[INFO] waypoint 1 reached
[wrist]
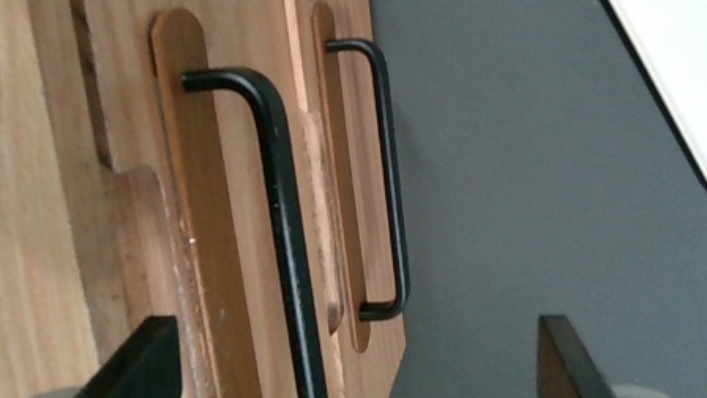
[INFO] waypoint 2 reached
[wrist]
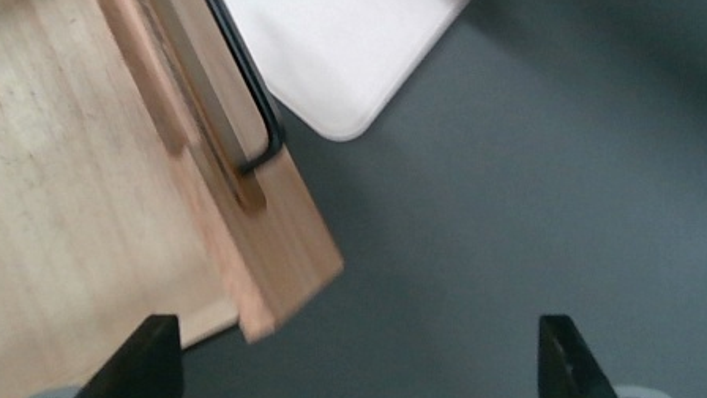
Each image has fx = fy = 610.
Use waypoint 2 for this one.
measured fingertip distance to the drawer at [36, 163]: 30.2 centimetres
